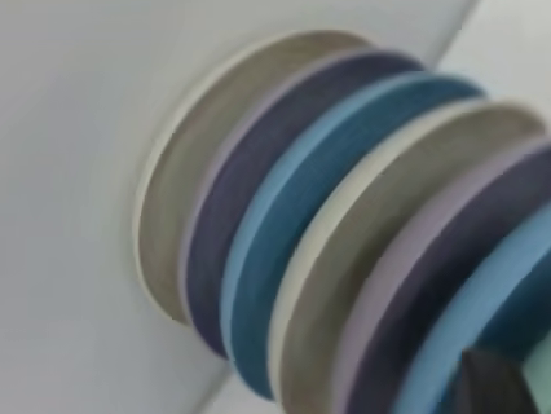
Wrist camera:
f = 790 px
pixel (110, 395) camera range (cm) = 48
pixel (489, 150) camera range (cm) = 36
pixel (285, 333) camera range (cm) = 33
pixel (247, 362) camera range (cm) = 37
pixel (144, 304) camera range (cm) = 45
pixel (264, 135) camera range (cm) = 36
